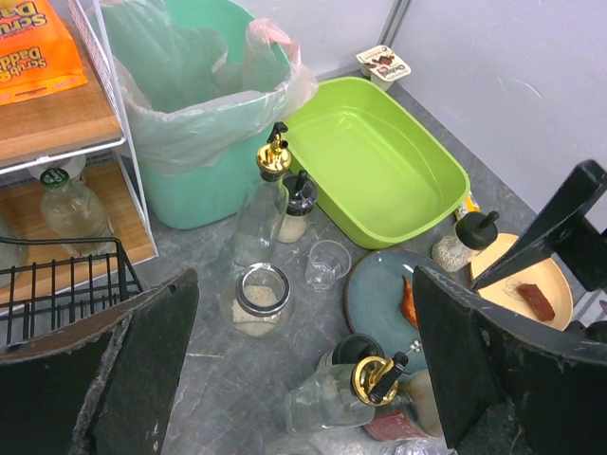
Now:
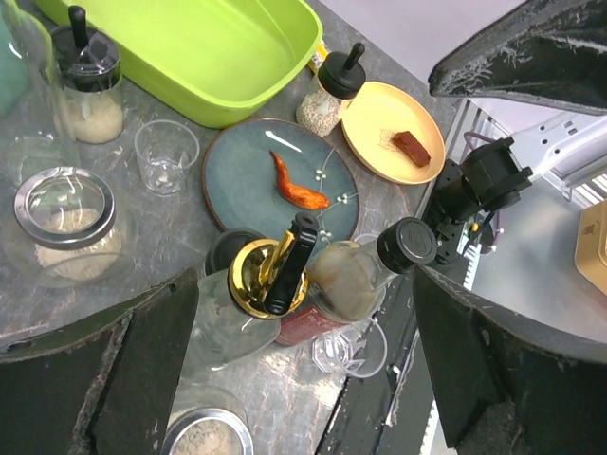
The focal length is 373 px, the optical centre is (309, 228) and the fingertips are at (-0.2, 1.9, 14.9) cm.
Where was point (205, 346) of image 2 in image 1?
[317, 411]
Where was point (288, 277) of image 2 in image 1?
[385, 382]
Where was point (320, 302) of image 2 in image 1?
[407, 411]
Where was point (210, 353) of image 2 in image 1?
[320, 417]
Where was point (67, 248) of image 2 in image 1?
[253, 314]
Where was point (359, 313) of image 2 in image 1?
[437, 431]
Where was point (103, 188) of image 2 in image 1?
[285, 282]
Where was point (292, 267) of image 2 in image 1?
[389, 377]
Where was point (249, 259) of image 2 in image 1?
[367, 365]
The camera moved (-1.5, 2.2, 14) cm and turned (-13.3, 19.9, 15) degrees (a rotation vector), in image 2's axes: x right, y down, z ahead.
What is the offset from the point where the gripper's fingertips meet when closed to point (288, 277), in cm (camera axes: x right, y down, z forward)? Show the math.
Match in image 1: (385, 382)
Lens distortion: small, but the parallax is too slight for a reliable depth
Depth ≈ 13.8 cm
Right of the camera = (x - centre x) · depth / focal length = (288 - 309) · 13.8 / 373 = -0.8 cm
Down from the camera = (y - centre y) · depth / focal length = (277 - 228) · 13.8 / 373 = 1.8 cm
From the fingertips = (right, down, depth) - fingertips = (-0.8, 1.8, 13.8) - (-0.2, 1.9, 14.9) = (-0.6, -0.1, -1.1) cm
Between the fingers? yes
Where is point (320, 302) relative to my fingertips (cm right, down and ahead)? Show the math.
Match in image 1: (407, 411)
Lens distortion: small, but the parallax is too slight for a reliable depth
Depth ≈ 28.2 cm
Right of the camera = (x - centre x) · depth / focal length = (320 - 309) · 28.2 / 373 = 0.8 cm
Down from the camera = (y - centre y) · depth / focal length = (302 - 228) · 28.2 / 373 = 5.6 cm
From the fingertips = (right, down, depth) - fingertips = (0.8, 5.6, 28.2) - (-0.2, 1.9, 14.9) = (1.0, 3.7, 13.3) cm
Between the fingers? no
